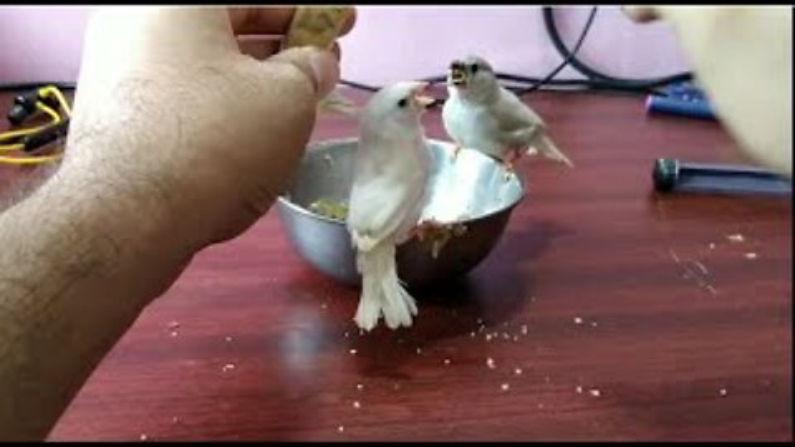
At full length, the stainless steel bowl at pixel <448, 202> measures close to 113 mm.
